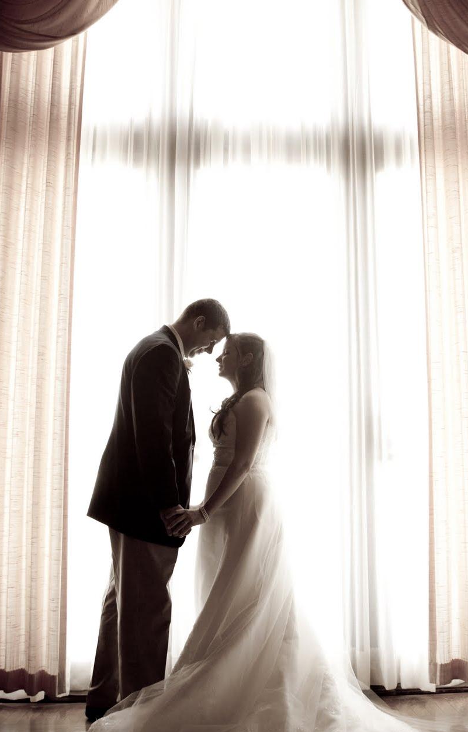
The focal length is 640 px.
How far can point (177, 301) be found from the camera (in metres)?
2.81

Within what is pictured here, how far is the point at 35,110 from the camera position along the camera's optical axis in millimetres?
2904

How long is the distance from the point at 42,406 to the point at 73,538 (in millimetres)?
598

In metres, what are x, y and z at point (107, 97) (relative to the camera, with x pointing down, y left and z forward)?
(-1.26, 0.59, 2.99)

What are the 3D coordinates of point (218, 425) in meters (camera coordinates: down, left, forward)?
(0.23, 0.06, 2.41)

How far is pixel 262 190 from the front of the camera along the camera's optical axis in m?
2.94

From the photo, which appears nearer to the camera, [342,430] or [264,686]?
[264,686]

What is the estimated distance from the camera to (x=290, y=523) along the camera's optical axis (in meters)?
2.46

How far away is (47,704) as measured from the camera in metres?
2.63

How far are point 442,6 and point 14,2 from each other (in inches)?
76.0

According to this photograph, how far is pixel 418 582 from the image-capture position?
110 inches

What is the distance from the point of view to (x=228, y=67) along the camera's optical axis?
3.02m

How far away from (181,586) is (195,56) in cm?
239

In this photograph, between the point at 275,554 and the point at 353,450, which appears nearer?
the point at 275,554

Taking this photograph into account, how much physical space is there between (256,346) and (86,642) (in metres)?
1.49

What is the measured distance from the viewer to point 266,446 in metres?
2.42

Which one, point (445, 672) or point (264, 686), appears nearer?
point (264, 686)

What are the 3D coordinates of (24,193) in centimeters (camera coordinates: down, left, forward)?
(-78, 95, 288)

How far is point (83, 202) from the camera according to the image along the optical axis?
9.61 ft

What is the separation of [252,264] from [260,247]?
0.30 feet

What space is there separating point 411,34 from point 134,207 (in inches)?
61.5
